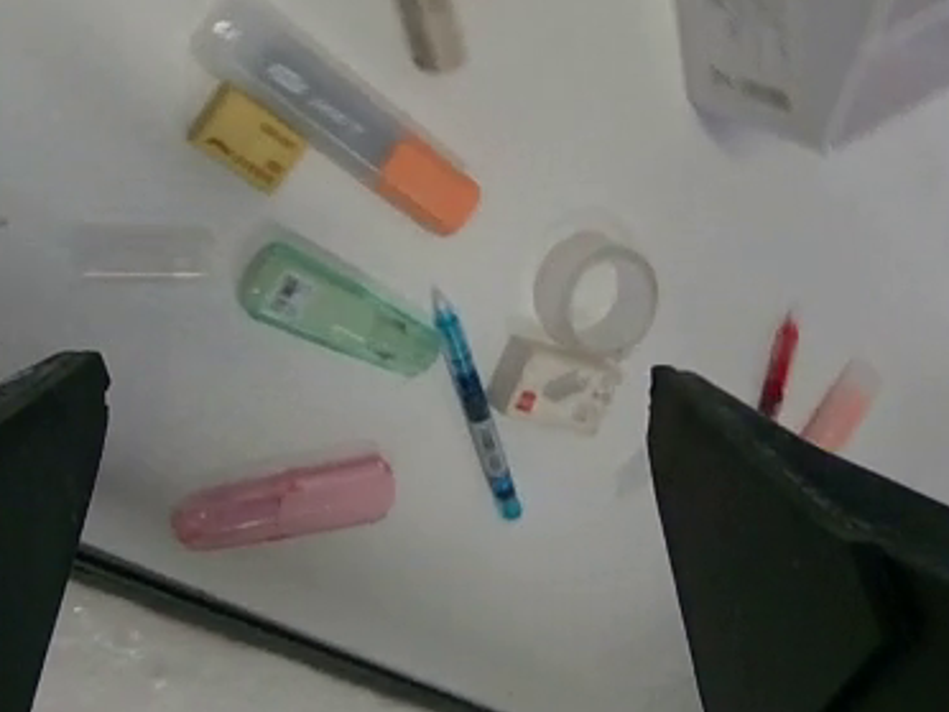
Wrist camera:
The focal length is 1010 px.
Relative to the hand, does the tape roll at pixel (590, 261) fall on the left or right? right
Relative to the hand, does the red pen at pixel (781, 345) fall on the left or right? right
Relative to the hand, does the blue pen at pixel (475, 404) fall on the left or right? right
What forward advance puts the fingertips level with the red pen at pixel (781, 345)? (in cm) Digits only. 20.3
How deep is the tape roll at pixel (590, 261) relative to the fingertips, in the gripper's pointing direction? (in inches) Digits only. 6.7
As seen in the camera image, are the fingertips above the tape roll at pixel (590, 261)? No.
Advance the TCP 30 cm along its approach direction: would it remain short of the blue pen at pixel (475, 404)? No.
